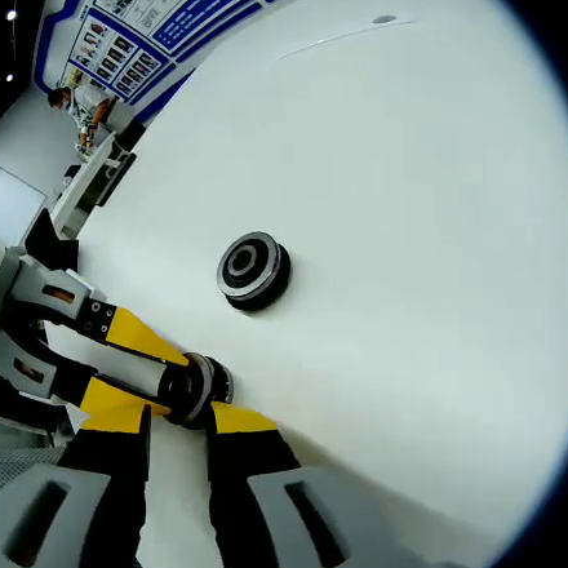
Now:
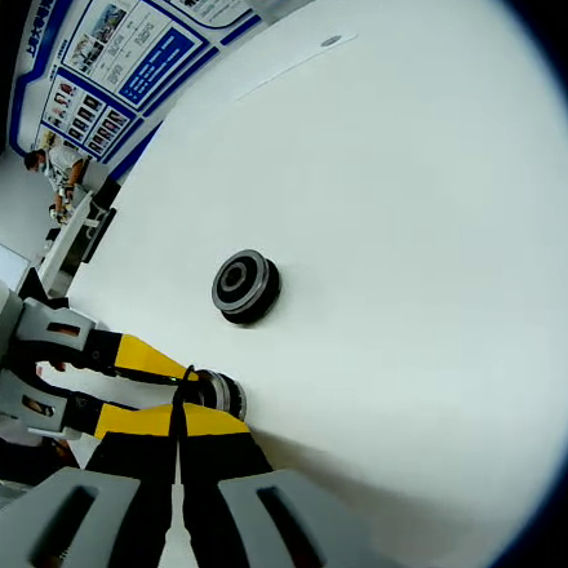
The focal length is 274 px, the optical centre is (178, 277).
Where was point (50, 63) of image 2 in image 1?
[82, 4]
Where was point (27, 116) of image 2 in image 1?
[54, 55]
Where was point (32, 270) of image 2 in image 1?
[44, 212]
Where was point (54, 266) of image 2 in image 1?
[70, 205]
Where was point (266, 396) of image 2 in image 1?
[256, 387]
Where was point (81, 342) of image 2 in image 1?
[75, 310]
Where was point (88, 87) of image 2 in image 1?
[120, 28]
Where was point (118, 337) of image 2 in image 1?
[112, 310]
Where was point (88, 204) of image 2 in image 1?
[110, 144]
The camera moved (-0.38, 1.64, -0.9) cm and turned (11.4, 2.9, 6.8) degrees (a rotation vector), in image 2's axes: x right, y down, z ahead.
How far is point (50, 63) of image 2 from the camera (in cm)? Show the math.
Match in image 1: (82, 4)
Lens distortion: too large to triangulate
Depth by eye ≈ 192.4 cm
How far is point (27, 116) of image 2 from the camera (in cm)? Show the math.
Match in image 1: (54, 55)
Lens distortion: too large to triangulate
Depth by eye ≈ 274.9 cm
